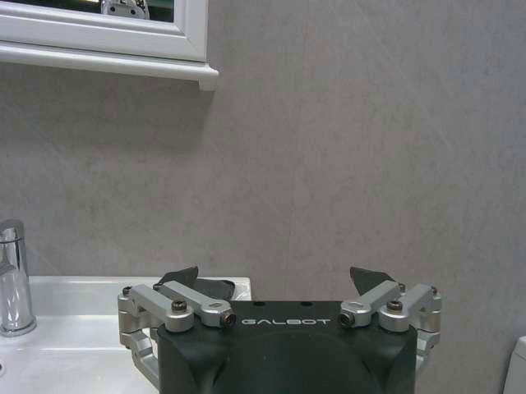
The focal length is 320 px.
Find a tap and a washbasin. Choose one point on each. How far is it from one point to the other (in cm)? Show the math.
Tap: at (19, 320), depth ≈ 53.1 cm
Washbasin: at (74, 352), depth ≈ 51.3 cm
Offset in the image plane ≈ 11.2 cm
Depth offset = 53.1 − 51.3 = 1.8 cm
Distance = √(offset in the image plane² + depth offset²) = √(11.2² + 1.8²) = 11.3 cm
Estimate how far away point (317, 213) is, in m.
0.667
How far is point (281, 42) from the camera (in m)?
0.595
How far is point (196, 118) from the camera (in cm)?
59.4
